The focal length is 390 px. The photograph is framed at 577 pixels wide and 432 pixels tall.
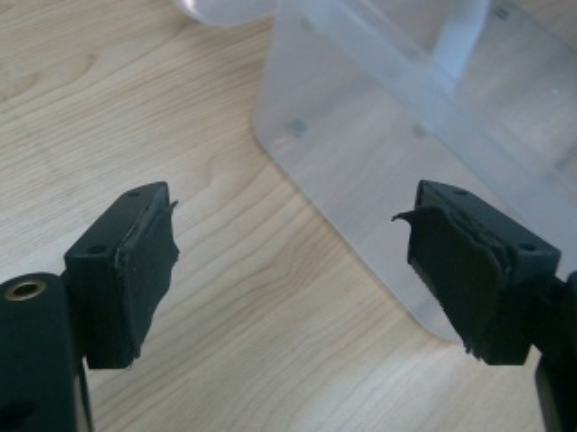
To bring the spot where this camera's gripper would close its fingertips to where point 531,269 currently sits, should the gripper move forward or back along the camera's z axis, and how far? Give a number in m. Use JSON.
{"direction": "back", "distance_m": 0.035}

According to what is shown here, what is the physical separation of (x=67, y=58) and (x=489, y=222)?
0.773 feet

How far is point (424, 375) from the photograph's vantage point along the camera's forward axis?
189 mm

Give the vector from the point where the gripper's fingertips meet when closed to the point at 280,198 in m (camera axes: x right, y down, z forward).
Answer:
(-0.003, -0.005, 0.104)

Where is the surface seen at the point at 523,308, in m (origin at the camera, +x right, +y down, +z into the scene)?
(0.044, 0.017, 0.076)

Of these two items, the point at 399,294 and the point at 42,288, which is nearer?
the point at 42,288

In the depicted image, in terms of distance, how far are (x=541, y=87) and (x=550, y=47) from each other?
60mm

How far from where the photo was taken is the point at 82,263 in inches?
2.72

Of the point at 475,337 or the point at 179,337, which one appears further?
the point at 179,337

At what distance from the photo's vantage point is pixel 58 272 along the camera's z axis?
0.545ft

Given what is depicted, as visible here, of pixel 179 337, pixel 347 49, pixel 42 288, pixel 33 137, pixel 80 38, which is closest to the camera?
pixel 42 288

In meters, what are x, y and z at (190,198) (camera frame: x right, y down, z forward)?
(-0.051, -0.009, 0.198)

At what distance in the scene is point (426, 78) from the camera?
123 millimetres

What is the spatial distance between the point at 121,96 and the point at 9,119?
0.189ft

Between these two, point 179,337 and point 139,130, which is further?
point 139,130

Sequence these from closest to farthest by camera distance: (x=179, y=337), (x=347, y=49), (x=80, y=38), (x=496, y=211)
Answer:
(x=496, y=211) < (x=347, y=49) < (x=179, y=337) < (x=80, y=38)

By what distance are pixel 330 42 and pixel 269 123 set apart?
6.5 centimetres

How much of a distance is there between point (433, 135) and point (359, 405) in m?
0.12

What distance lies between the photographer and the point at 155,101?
220mm

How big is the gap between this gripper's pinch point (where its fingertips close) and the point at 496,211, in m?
0.05

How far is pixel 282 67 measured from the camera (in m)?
0.18

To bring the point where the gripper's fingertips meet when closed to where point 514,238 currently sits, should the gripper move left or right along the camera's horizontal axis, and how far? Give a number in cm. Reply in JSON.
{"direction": "right", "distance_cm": 4.5}

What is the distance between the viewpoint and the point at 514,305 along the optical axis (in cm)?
7.5

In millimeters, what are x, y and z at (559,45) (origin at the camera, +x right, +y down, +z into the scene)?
(236, -149, 354)

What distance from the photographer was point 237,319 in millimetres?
177

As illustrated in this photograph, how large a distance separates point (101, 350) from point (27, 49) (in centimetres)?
21.7

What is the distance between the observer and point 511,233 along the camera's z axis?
0.261 feet
